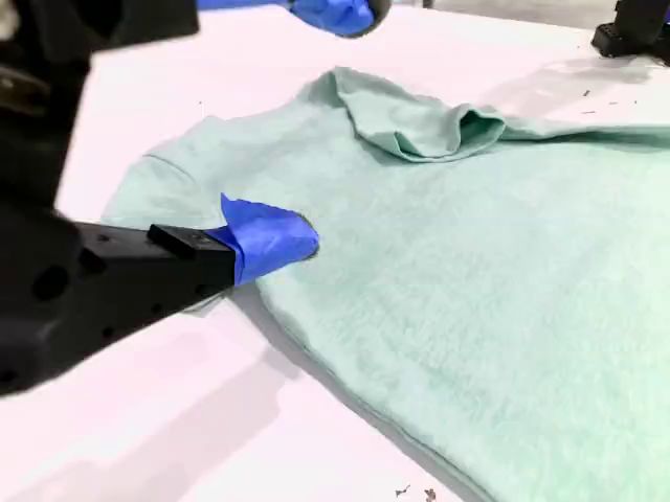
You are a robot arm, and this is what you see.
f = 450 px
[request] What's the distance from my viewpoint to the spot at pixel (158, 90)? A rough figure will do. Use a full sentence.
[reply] In this image, the depth of the spot at pixel (158, 90) is roughly 0.35 metres.
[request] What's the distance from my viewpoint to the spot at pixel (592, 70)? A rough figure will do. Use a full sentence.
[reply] In this image, the depth of the spot at pixel (592, 70) is roughly 0.38 metres.
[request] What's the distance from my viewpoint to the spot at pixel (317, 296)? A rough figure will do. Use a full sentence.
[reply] In this image, the depth of the spot at pixel (317, 296) is roughly 0.16 metres.
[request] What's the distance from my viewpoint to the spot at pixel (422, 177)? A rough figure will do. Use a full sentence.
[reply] In this image, the depth of the spot at pixel (422, 177) is roughly 0.24 metres.
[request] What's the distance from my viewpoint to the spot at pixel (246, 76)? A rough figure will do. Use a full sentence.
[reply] In this image, the depth of the spot at pixel (246, 76) is roughly 0.38 metres.
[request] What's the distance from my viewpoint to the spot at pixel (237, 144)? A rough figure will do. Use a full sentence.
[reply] In this image, the depth of the spot at pixel (237, 144) is roughly 0.27 metres.
